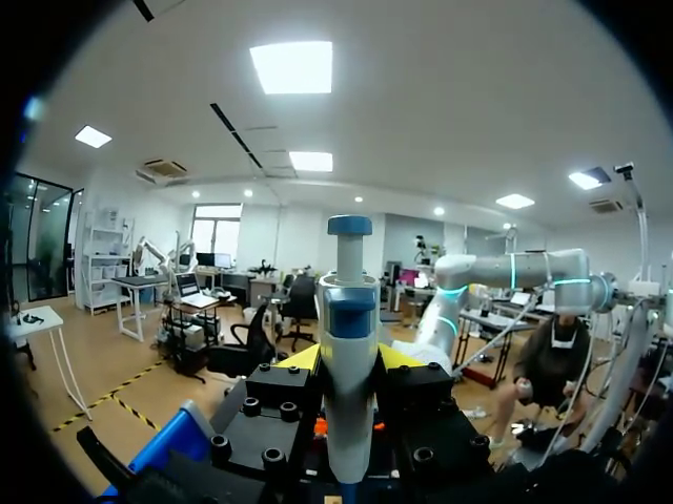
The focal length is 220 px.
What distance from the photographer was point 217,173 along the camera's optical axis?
3.35 m

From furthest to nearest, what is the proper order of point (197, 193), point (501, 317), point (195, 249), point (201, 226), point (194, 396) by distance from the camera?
1. point (201, 226)
2. point (197, 193)
3. point (195, 249)
4. point (501, 317)
5. point (194, 396)

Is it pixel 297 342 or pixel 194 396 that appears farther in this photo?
pixel 297 342

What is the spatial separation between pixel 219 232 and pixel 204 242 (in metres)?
0.56

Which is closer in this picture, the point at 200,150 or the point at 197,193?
the point at 200,150

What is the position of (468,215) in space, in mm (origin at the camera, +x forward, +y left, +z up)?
(4665, -2856, 1115)

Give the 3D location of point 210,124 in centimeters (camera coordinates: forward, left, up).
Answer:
(178.2, 152.5, 154.6)

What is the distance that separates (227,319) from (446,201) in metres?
4.71

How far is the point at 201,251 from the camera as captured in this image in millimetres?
5260

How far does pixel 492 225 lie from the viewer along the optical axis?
16.780 ft

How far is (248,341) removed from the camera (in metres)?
1.24

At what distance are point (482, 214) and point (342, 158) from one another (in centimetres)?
349.3

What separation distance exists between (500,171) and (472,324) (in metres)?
2.93

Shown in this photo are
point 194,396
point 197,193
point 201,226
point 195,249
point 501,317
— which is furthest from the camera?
point 201,226

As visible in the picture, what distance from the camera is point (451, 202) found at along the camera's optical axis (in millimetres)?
3973

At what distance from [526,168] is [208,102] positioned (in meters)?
3.77

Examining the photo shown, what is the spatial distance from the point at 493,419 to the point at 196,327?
321.0cm

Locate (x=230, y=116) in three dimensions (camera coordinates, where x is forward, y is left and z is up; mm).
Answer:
(1708, 1212, 1525)

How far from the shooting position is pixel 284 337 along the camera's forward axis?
3.05 metres

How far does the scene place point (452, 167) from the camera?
267.8 cm

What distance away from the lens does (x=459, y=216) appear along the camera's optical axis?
495.7 cm

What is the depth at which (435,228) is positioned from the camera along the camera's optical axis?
562.1cm
